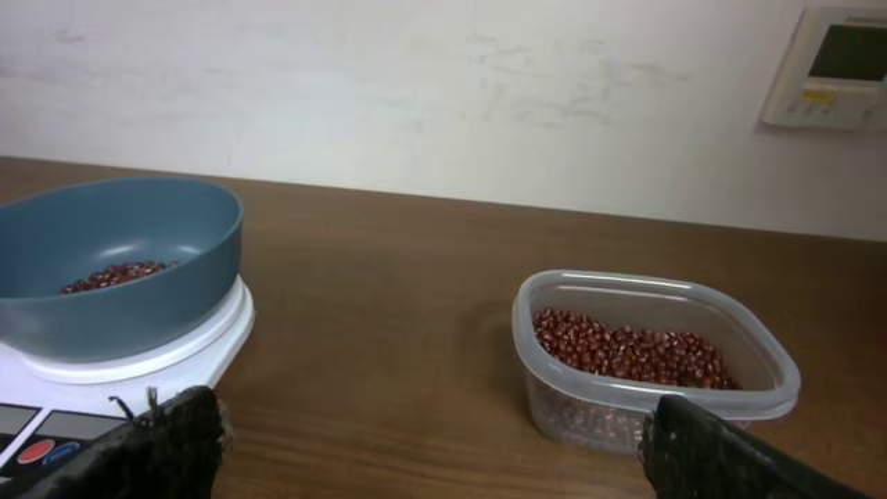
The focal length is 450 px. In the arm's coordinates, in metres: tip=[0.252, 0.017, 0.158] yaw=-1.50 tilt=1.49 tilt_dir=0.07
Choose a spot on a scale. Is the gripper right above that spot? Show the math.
Scale: pixel (60, 413)
Going straight down, the gripper lands: below the image
Offset right in the image ≈ -0.216 m
Offset up in the image ≈ 0.114 m
Image right, in the arm's axes = (cos(yaw), sin(yaw)) = (cos(-1.50), sin(-1.50)) = (0.071, -0.997)
Image up, in the arm's axes = (-sin(yaw), cos(yaw)) = (0.997, 0.071)
Move = offset right * image right + offset up * image up = -0.216 * (0.071, -0.997) + 0.114 * (0.997, 0.071) = (0.098, 0.223) m
Target = tip + move = (0.252, 0.017) + (0.098, 0.223) = (0.350, 0.240) m
Distance to move = sqrt(0.098^2 + 0.223^2) = 0.244 m
Lined up (within 0.02 m)? 0.244 >= 0.02, so no
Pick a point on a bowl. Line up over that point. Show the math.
Bowl: pixel (93, 226)
Going straight down, the gripper lands: below the image
Offset right in the image ≈ -0.270 m
Offset up in the image ≈ 0.246 m
Image right, in the arm's axes = (cos(yaw), sin(yaw)) = (cos(-1.50), sin(-1.50)) = (0.071, -0.997)
Image up, in the arm's axes = (-sin(yaw), cos(yaw)) = (0.997, 0.071)
Move = offset right * image right + offset up * image up = -0.270 * (0.071, -0.997) + 0.246 * (0.997, 0.071) = (0.226, 0.287) m
Target = tip + move = (0.252, 0.017) + (0.226, 0.287) = (0.478, 0.304) m
Distance to move = sqrt(0.226^2 + 0.287^2) = 0.365 m
Already lined up (within 0.02 m)? 0.365 >= 0.02, so no
